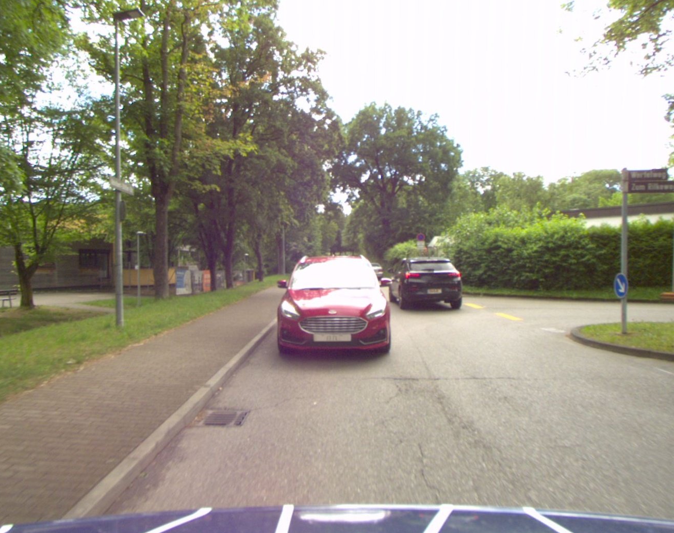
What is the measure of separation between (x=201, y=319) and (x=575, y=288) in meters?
14.3

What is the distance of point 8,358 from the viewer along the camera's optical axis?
6362 millimetres

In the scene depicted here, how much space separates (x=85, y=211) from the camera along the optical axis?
62.5 ft

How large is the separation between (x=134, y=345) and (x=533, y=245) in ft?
53.5

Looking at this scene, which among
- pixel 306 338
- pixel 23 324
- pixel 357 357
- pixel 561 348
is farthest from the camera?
pixel 23 324

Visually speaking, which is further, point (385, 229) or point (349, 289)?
point (385, 229)

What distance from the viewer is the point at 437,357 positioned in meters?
8.11

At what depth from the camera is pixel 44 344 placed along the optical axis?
7.72 m

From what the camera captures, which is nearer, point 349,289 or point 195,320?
point 349,289

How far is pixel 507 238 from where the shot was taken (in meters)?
20.9

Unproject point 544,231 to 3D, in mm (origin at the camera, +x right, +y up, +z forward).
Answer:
(7846, 1330, 19103)

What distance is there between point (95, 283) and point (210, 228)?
15047 mm

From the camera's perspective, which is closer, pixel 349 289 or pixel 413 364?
pixel 413 364

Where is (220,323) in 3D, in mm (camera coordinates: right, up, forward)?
(-2949, -1407, 11420)

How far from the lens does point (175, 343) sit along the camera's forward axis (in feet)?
28.4

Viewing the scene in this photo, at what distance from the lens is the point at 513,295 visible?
65.1 feet

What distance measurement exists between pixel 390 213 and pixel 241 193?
34052mm

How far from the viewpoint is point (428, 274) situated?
13.5m

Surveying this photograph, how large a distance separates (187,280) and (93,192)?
13635 millimetres

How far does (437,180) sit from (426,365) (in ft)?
159

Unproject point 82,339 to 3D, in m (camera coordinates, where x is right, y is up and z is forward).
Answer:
(-4.72, -1.35, 8.19)

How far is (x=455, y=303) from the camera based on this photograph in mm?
13389

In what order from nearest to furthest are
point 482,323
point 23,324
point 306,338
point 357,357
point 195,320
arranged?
1. point 306,338
2. point 357,357
3. point 195,320
4. point 482,323
5. point 23,324
